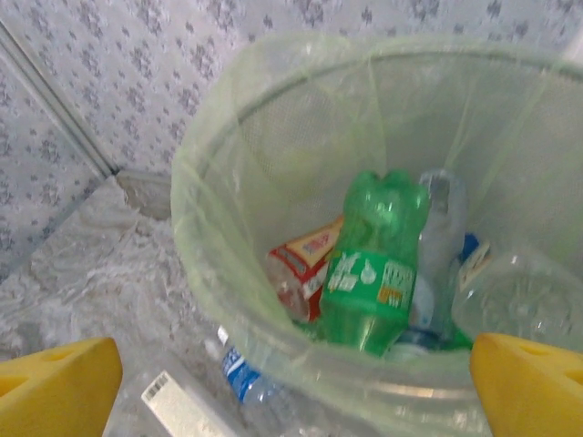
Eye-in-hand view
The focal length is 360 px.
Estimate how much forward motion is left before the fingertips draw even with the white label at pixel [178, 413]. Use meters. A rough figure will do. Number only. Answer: 0.16
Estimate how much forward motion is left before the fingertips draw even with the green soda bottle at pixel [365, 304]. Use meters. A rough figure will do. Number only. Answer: 0.11
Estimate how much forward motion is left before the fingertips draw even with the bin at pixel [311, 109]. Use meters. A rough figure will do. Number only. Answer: 0.24
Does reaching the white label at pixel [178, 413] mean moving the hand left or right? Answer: left
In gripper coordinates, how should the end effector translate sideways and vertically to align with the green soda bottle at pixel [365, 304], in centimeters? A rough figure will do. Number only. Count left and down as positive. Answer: [-5, 7]
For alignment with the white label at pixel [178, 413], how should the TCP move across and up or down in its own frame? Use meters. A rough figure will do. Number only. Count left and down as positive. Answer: [0.11, 0.25]
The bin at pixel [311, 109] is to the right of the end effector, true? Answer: yes
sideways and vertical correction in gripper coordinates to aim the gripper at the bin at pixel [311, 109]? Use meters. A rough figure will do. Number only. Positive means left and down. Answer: [-0.02, -0.03]
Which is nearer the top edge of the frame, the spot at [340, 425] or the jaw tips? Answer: the jaw tips
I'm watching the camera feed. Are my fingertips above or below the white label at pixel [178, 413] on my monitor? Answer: above
